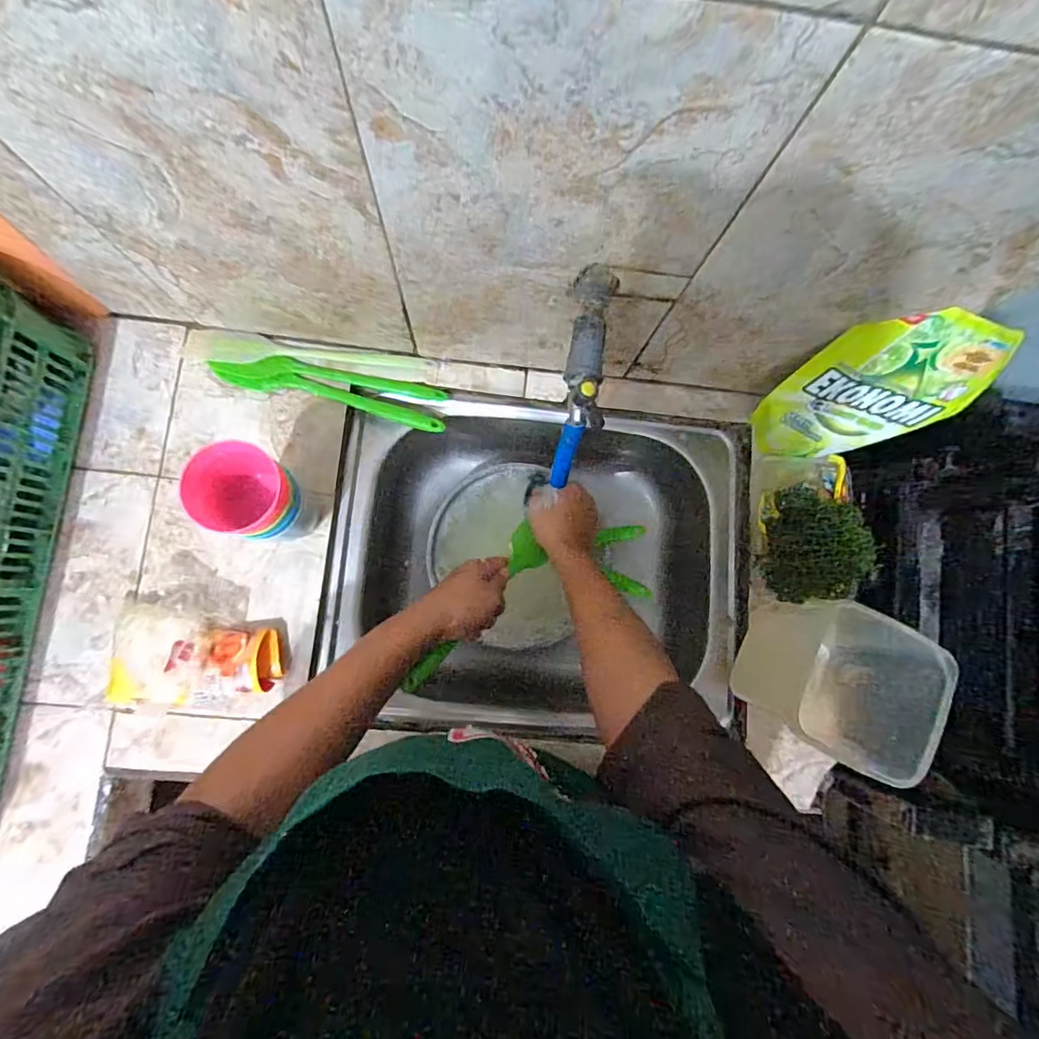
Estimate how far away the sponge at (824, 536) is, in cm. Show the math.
Edges: (756, 554), (877, 554)
True size ≈ 13.4 cm
Apparent size = 877 - 756 = 121 px
Focal length ≈ 510 px
Depth = focal length × true size / apparent size = 510 × 13.4 / 121 = 56.5 cm
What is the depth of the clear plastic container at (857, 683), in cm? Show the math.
Edges: (747, 631), (944, 731)
True size ≈ 23.2 cm
Apparent size = √((944 - 747)² + (731 - 631)²) = 221 px
Depth = focal length × true size / apparent size = 510 × 23.2 / 221 = 53.5 cm
